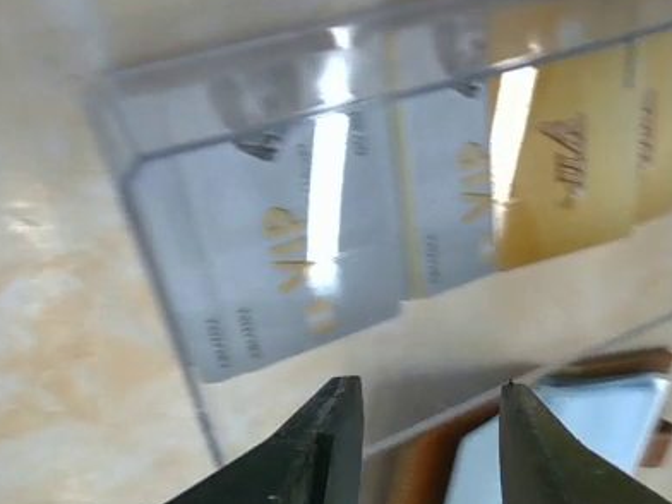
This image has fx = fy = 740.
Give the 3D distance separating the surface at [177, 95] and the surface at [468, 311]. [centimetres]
13.0 cm
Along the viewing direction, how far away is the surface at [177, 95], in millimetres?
199 mm
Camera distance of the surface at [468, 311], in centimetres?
27.0 cm
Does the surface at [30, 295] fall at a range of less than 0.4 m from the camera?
yes
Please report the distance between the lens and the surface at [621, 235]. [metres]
0.263 m
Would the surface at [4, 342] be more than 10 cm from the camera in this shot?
yes
